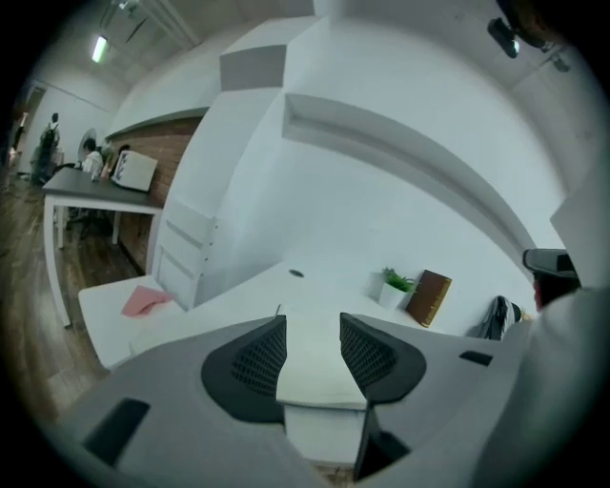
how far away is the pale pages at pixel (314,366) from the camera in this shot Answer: The pale pages at pixel (314,366) sits 189 mm from the camera.
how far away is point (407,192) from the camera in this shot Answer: Point (407,192) sits 590 mm from the camera.
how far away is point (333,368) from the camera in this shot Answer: Point (333,368) sits 194 mm from the camera.
